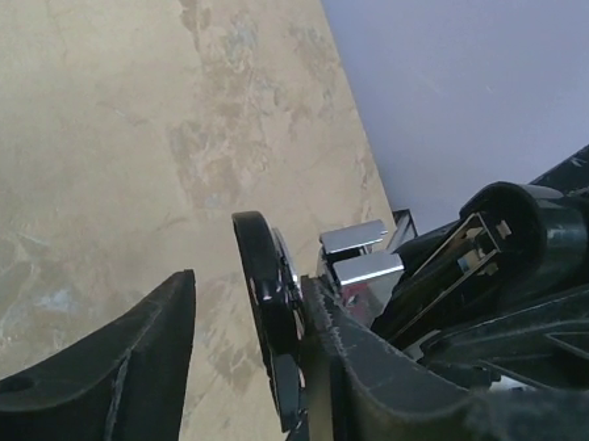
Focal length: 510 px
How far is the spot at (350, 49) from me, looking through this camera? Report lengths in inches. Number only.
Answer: 28.8
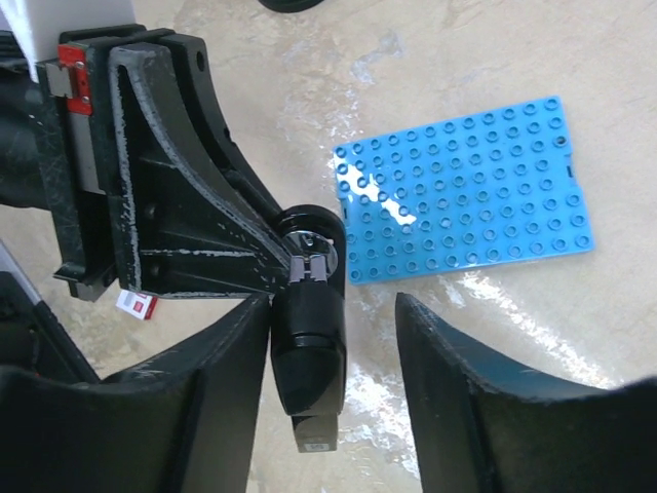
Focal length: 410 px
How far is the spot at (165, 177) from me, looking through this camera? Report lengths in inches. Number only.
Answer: 6.0
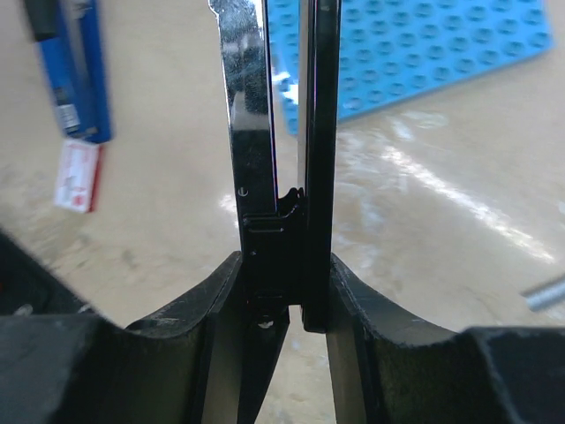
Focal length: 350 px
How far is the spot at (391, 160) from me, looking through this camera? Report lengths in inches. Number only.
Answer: 10.9
